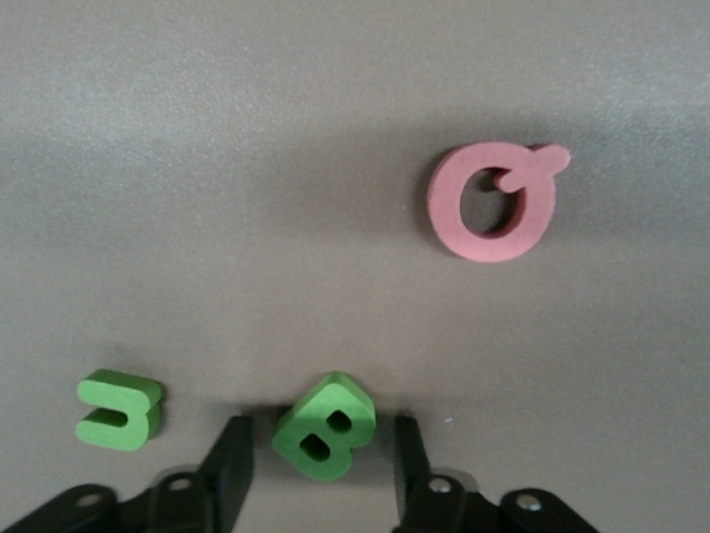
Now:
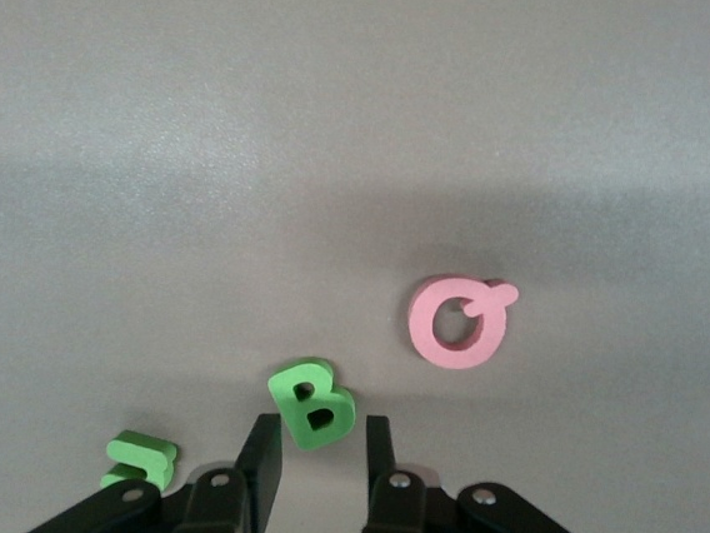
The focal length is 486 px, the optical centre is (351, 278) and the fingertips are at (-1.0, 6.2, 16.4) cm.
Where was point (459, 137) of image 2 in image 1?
out of view
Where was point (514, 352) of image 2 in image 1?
[564, 237]
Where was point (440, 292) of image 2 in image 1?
[469, 162]
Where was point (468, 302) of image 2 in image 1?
[504, 173]
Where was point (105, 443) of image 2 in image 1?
[76, 385]
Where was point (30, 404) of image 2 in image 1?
out of view
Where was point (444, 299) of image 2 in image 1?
[474, 171]
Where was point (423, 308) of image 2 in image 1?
[447, 184]
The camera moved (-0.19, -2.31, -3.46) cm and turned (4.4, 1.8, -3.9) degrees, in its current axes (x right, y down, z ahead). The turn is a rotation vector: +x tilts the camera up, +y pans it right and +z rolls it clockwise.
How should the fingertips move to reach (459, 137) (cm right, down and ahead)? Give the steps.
In image 1: out of view, so can't triangulate
Depth by eye ≈ 16.2 cm
Right of the camera = (x − centre x) × depth ÷ focal length = (459 − 351) × 16.2 ÷ 486 = 3.6 cm
Down from the camera = (y − centre y) × depth ÷ focal length = (137 − 278) × 16.2 ÷ 486 = -4.7 cm
Offset = (right, down, depth) − fingertips = (3.6, -4.7, 16.2) − (-1.0, 6.2, 16.4) = (4.6, -10.9, -0.2) cm
Would closing now pinch that exact spot? no
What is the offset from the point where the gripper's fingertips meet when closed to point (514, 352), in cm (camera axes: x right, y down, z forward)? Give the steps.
In image 1: (564, 237)
Lens distortion: small
Without the rotation = (564, 237) rotated by (-4.4, -1.8, 3.9) degrees = (547, 289)
Shift in y = 289 − 352 = -63 px
Pixels from centre = 289 − 278 = 11 px
Depth = (focal length × move down − pixels from centre × move ahead) ÷ shift = (486 × (-2.31) − 11 × (-3.46)) ÷ (-63) = (-1122.66 − (-38.06)) ÷ (-63) = -1084.6 ÷ (-63) = 17.2 cm
Right of the camera = (x − centre x) × depth ÷ focal length = (514 − 351) × 17.2 ÷ 486 = 5.8 cm
Down from the camera = (y − centre y) × depth ÷ focal length = (352 − 278) × 17.2 ÷ 486 = 2.6 cm
Offset = (right, down, depth) − fingertips = (5.8, 2.6, 17.2) − (-1.0, 6.2, 16.4) = (6.8, -3.6, 0.8) cm
Would closing now pinch that exact spot? no
